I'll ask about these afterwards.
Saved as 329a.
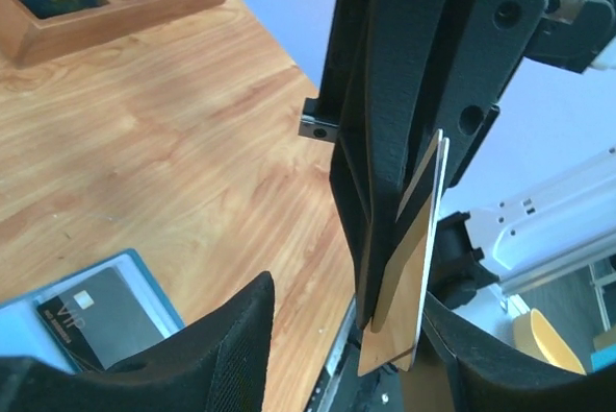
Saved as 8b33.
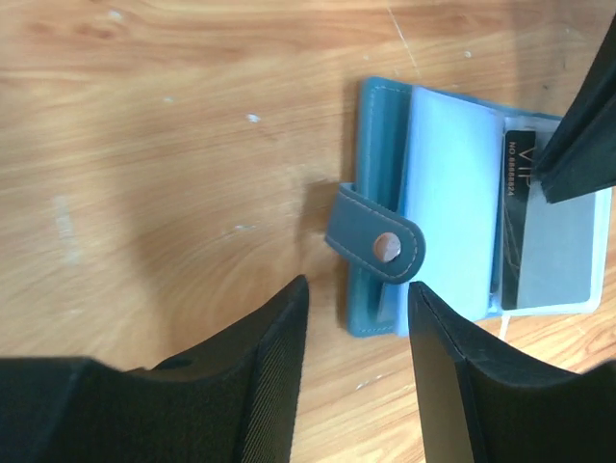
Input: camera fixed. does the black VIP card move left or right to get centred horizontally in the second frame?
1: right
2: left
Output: 2
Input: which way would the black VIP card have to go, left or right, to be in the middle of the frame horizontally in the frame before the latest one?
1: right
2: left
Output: 1
